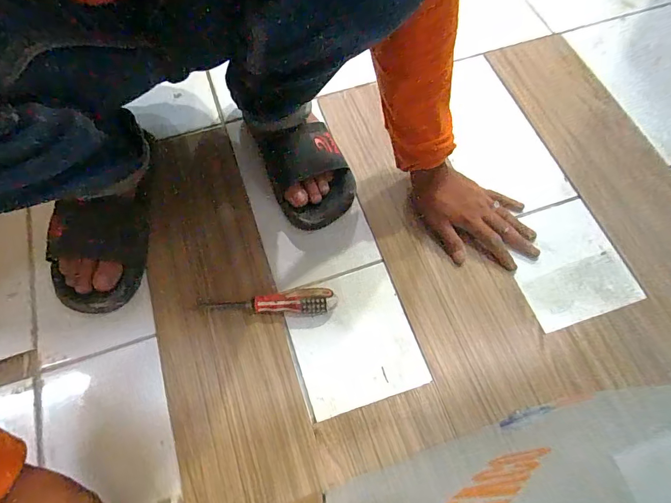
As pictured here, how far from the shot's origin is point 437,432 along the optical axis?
17.95 inches

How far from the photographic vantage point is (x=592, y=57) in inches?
30.47

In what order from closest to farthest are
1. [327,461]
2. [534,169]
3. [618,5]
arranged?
[327,461], [534,169], [618,5]

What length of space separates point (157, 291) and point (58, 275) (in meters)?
0.123

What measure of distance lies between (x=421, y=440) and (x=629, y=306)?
0.316 metres

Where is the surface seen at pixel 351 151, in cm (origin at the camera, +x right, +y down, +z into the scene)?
(2.3, -15.6, 61.3)

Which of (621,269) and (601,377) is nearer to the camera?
(601,377)

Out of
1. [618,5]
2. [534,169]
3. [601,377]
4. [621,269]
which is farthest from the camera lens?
[618,5]

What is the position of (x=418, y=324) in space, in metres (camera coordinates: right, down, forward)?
(0.104, 0.093, 0.505)

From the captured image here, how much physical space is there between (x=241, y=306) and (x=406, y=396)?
0.233 metres

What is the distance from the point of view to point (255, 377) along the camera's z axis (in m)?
0.472

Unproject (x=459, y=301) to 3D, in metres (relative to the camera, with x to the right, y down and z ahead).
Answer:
(0.162, 0.065, 0.520)

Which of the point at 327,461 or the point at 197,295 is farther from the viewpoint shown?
the point at 197,295

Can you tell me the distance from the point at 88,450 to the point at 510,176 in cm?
74.1

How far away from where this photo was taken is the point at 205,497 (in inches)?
16.58

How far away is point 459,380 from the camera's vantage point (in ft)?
1.588

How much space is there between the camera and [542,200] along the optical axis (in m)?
0.652

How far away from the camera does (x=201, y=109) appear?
635 mm

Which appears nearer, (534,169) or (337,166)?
(337,166)

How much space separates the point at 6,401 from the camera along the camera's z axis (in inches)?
17.78

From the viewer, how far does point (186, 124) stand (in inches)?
24.55

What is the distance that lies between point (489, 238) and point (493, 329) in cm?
12.0

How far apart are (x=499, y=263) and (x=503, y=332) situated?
3.62 inches
